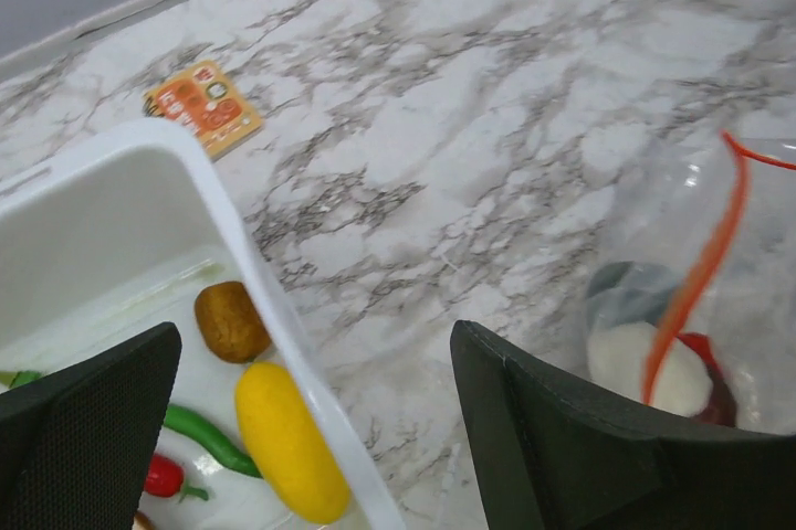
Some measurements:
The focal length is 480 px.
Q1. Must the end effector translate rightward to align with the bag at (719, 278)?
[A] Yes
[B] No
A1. A

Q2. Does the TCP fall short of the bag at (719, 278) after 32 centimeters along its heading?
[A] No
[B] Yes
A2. A

